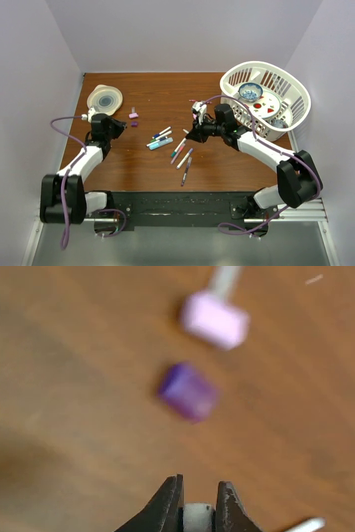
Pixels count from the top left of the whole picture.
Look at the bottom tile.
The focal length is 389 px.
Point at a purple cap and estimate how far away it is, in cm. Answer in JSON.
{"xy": [188, 391], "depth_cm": 23.1}
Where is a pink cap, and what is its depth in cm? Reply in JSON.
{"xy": [214, 320], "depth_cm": 23.8}
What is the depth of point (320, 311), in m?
0.338
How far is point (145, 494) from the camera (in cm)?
23.4
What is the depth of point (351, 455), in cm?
38.7
